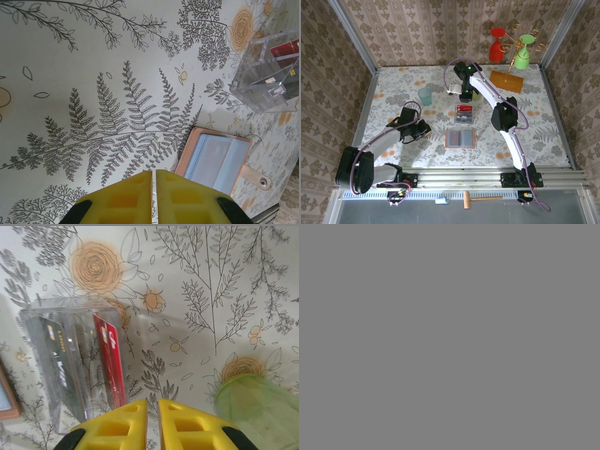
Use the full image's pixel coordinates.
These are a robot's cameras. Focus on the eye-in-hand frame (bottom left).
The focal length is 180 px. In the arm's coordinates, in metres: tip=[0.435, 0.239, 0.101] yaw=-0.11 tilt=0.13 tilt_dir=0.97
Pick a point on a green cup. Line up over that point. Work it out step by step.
Green cup: pixel (257, 408)
Where the gripper would land: (146, 347)
Error right in the image ≈ 0.084 m
Error up in the image ≈ -0.034 m
Image right, in the arm's axes = (cos(yaw), sin(yaw)) = (cos(-0.11), sin(-0.11)) = (0.994, -0.110)
Image up, in the arm's axes = (-sin(yaw), cos(yaw)) = (0.110, 0.994)
Move = error right · image right + error up · image up = 0.084 · (0.994, -0.110) + (-0.034) · (0.110, 0.994) = (0.080, -0.043) m
New position = tip + move = (0.435, 0.239) + (0.080, -0.043) = (0.515, 0.196) m
Distance to move = √(0.080² + (-0.043)²) = 0.091 m
Lined up already (within 0.02 m)? 0.091 ≥ 0.02, so no
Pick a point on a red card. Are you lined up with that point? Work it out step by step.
Red card: pixel (109, 361)
Where the gripper would land: (146, 347)
Error right in the image ≈ -0.031 m
Error up in the image ≈ -0.003 m
Image right, in the arm's axes = (cos(yaw), sin(yaw)) = (cos(-0.11), sin(-0.11)) = (0.994, -0.110)
Image up, in the arm's axes = (-sin(yaw), cos(yaw)) = (0.110, 0.994)
Move = error right · image right + error up · image up = -0.031 · (0.994, -0.110) + (-0.003) · (0.110, 0.994) = (-0.031, 0.000) m
New position = tip + move = (0.435, 0.239) + (-0.031, 0.000) = (0.404, 0.239) m
Distance to move = √((-0.031)² + 0.000²) = 0.031 m
Lined up (within 0.02 m)? 0.031 ≥ 0.02, so no
